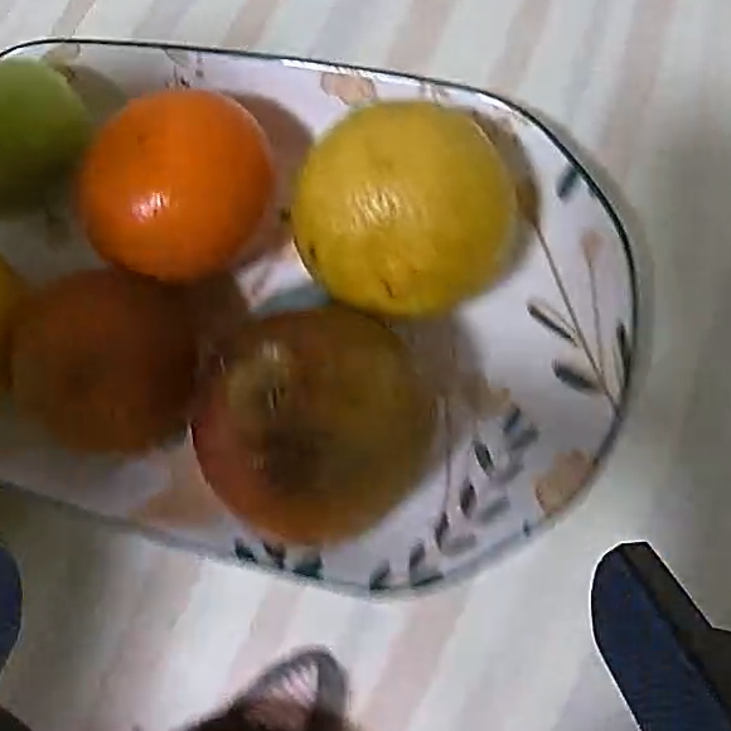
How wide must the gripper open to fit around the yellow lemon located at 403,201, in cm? 5.8
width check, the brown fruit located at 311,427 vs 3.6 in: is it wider No
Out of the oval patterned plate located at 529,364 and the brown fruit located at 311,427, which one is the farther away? oval patterned plate
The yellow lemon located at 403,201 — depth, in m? 0.194
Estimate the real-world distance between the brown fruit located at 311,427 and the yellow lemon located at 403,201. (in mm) 61
